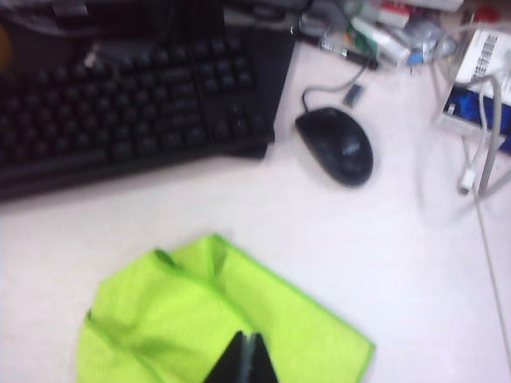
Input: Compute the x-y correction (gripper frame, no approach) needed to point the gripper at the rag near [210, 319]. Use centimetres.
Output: left 5.6 cm, down 18.3 cm
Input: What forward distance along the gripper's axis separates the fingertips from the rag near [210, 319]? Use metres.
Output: approximately 0.167 m
